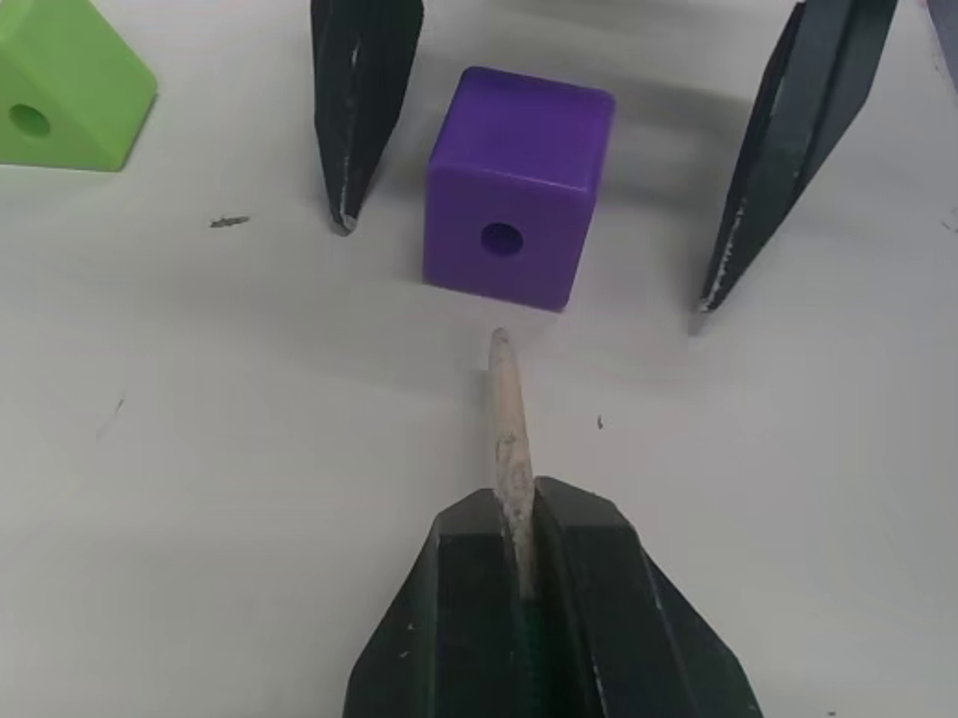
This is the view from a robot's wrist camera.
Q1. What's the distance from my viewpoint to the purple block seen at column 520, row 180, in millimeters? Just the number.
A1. 113

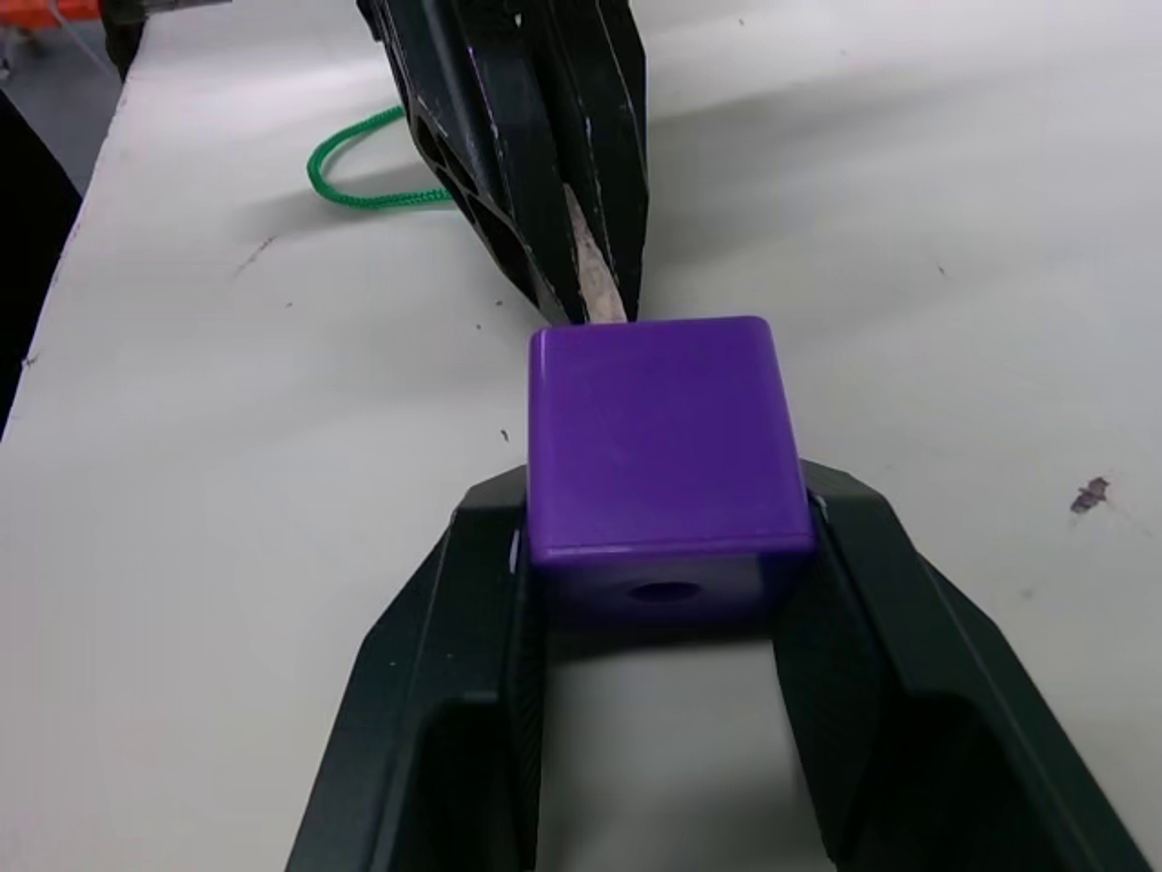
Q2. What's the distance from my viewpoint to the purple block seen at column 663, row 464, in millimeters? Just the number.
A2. 73

